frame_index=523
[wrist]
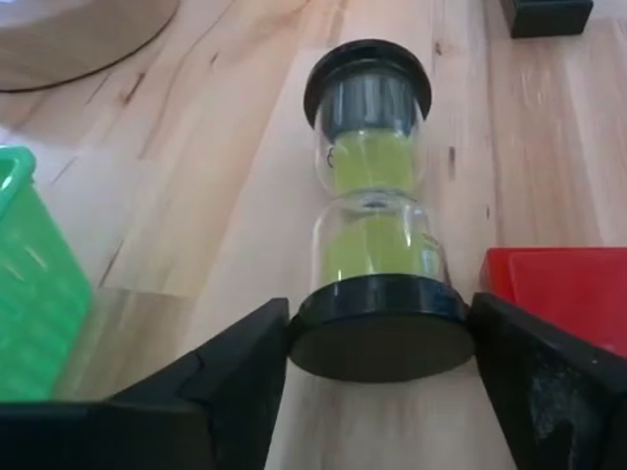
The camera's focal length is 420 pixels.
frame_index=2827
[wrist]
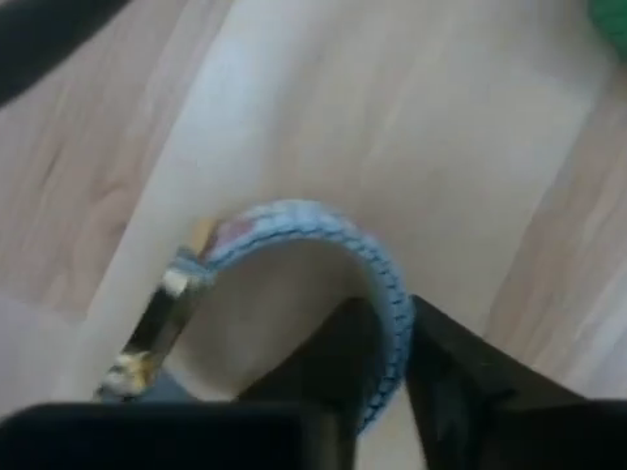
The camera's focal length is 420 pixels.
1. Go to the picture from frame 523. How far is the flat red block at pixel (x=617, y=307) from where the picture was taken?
0.105 m
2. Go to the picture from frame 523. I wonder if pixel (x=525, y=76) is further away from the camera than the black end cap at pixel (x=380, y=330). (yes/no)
Yes
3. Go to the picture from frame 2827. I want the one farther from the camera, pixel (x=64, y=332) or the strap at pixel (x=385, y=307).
Pixel (x=64, y=332)
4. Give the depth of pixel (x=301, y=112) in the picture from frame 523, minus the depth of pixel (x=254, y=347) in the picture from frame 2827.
0.087 m
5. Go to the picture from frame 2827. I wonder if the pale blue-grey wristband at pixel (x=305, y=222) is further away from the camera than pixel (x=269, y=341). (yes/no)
No
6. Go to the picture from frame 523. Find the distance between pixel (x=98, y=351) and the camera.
0.141 m
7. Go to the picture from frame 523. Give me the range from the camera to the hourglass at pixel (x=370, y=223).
0.103 m
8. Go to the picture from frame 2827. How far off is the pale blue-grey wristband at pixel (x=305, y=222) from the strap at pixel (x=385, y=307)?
0.024 m
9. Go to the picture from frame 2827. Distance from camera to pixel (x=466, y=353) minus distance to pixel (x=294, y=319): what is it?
-0.036 m
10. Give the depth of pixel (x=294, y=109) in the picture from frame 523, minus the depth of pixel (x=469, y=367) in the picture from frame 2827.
0.133 m
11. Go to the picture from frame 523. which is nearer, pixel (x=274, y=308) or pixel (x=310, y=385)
Pixel (x=274, y=308)
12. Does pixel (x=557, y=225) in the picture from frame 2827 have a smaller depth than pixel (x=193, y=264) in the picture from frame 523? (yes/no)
Yes
